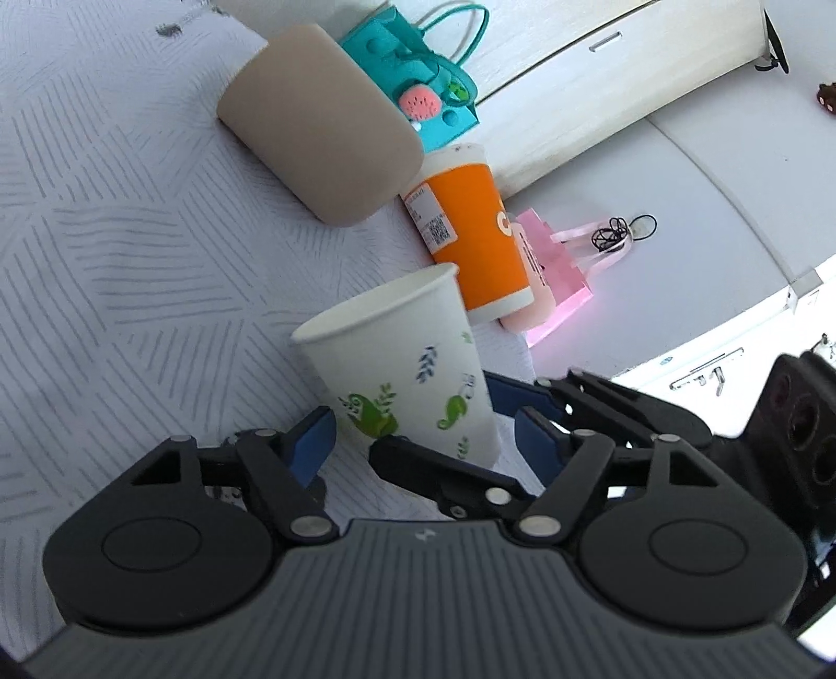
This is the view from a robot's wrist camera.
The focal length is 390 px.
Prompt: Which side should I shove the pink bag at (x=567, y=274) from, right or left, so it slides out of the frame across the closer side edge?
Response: Left

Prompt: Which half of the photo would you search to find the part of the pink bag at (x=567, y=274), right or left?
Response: Right

